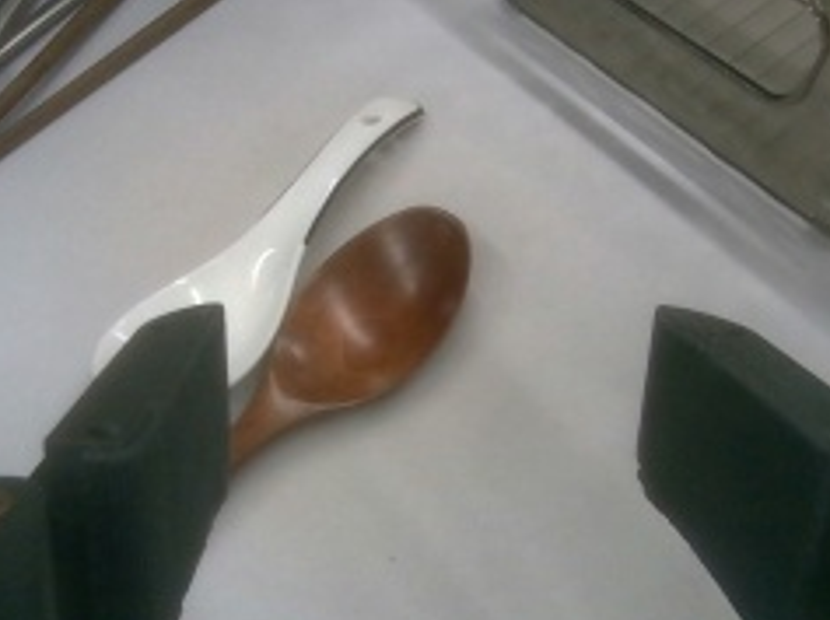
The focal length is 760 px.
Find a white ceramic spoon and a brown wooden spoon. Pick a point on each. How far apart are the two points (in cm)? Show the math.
White ceramic spoon: at (246, 278), depth ≈ 21.4 cm
Brown wooden spoon: at (369, 313), depth ≈ 19.8 cm
Offset in the image plane ≈ 3.6 cm
Depth offset = 21.4 - 19.8 = 1.6 cm
Distance = √(offset in the image plane² + depth offset²) = √(3.6² + 1.6²) = 3.9 cm
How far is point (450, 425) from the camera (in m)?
0.20
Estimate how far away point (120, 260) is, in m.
0.24
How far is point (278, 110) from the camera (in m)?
0.26
